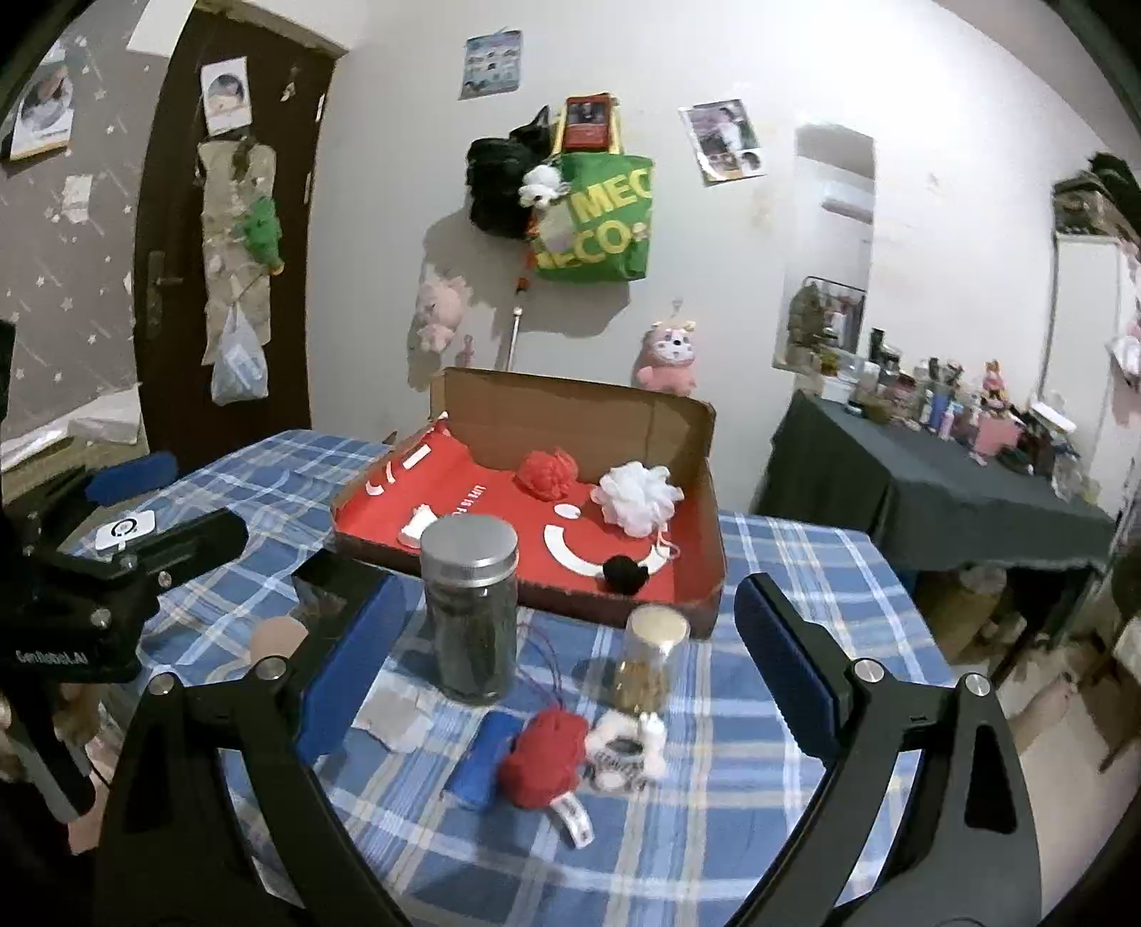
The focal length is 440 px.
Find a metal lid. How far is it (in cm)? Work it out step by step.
Location: (471, 543)
Endpoints: (420, 550), (517, 550)
Apparent size = 517 - 420 = 97 px
Physical size ≈ 5.4 cm
Distance = focal length × physical size / apparent size = 440 × 5.4 / 97 = 24.5 cm
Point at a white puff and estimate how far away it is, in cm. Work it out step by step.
Location: (637, 496)
Endpoints: (601, 478), (673, 515)
Apparent size = √((673 - 601)² + (515 - 478)²) = 81 px
Physical size ≈ 9.4 cm
Distance = focal length × physical size / apparent size = 440 × 9.4 / 81 = 51.1 cm
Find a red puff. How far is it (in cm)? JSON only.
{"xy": [546, 471], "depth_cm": 53.1}
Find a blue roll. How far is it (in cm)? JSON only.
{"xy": [482, 764], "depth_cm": 21.2}
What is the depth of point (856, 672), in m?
0.063
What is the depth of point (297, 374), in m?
1.558
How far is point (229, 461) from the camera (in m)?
0.544
